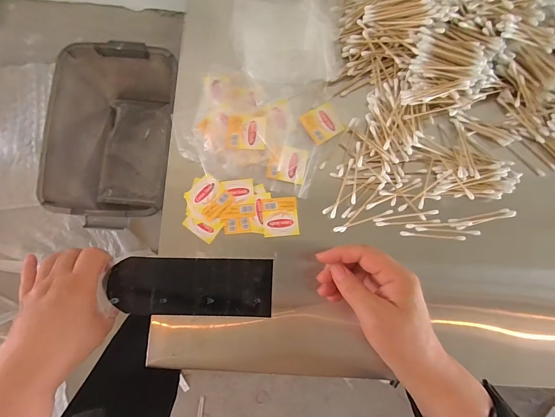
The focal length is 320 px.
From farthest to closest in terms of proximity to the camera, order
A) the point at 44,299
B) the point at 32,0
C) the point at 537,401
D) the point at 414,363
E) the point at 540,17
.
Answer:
the point at 32,0, the point at 537,401, the point at 540,17, the point at 44,299, the point at 414,363

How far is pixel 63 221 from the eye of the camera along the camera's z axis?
2.511 feet

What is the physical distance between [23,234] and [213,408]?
0.628 meters

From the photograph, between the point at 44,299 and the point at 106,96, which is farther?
the point at 106,96

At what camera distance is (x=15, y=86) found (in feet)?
2.709

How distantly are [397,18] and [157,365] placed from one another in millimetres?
459

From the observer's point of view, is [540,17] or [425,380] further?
[540,17]

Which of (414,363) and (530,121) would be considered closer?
(414,363)

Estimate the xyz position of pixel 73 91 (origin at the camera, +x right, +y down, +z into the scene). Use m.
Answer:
(-0.472, -0.271, 0.727)

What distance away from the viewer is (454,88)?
0.350 m

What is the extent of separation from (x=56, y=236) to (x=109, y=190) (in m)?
0.172

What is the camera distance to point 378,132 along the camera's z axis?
1.187 feet

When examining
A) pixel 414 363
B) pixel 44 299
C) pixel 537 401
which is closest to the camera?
pixel 414 363

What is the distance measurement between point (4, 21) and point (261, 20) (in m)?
0.913

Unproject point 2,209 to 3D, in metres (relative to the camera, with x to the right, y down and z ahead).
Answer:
(-0.696, 0.003, 0.791)

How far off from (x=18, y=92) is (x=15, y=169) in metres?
0.213

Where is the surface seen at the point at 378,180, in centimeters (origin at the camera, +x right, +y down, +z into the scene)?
(11.4, -3.2, 35.9)

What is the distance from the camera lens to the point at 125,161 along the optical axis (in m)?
0.816

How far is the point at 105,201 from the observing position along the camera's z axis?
79.0 cm

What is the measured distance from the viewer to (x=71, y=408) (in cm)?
37.9

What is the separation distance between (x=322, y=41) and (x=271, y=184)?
174 mm

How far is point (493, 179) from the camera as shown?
1.163 feet

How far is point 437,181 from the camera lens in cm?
36.0
